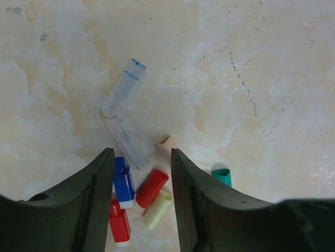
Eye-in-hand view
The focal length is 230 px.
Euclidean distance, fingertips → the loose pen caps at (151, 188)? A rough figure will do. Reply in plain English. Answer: Straight-line range from the fingertips to the loose pen caps at (151, 188): 4 cm.
